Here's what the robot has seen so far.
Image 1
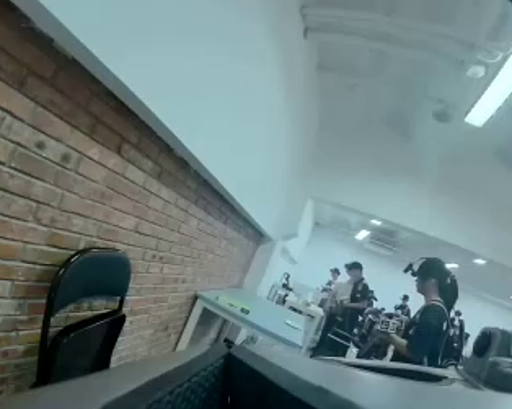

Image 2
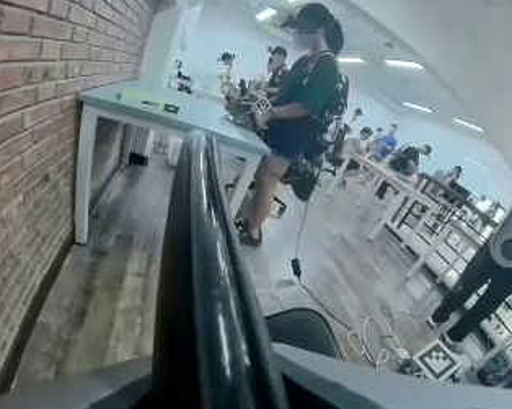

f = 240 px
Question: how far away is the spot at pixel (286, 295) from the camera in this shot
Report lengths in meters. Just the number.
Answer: 1.44

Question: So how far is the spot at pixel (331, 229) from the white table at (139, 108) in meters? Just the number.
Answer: 2.32

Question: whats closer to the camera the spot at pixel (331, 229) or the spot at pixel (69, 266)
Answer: spot at pixel (69, 266)

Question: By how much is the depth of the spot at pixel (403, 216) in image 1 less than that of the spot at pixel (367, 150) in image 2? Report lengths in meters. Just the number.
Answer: 1.37

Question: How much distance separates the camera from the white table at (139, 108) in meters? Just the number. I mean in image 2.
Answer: 0.85

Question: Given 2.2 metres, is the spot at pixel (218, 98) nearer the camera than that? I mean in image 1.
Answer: yes

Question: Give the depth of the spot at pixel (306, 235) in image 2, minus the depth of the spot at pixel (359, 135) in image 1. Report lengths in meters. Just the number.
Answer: -0.91

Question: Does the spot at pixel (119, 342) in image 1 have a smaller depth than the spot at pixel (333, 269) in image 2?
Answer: yes

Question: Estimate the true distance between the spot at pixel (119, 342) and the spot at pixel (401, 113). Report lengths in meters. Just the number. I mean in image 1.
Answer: 3.29

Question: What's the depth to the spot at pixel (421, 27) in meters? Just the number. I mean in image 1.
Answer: 1.22

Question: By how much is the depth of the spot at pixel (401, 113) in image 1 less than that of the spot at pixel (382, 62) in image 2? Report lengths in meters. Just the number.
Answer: 1.68

